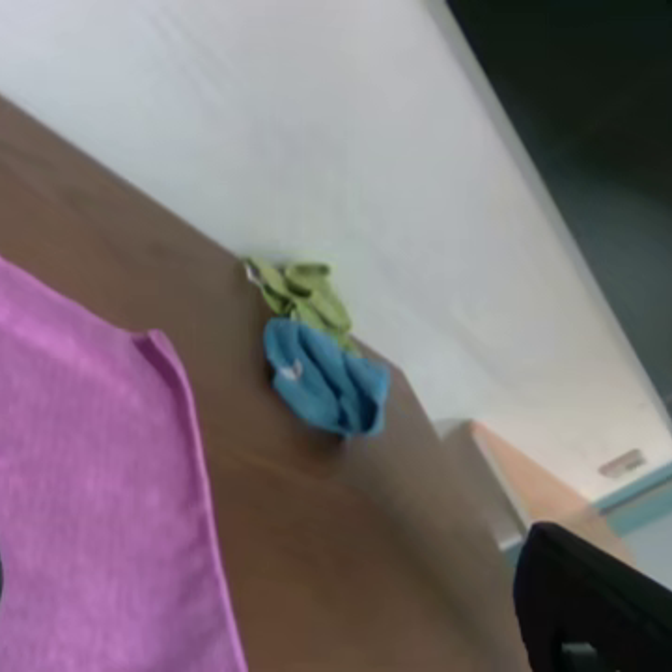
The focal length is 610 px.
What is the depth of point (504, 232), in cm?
93.5
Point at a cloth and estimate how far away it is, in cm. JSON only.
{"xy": [333, 385], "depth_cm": 70.6}
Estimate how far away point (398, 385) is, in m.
1.065
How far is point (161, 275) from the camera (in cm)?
59.7
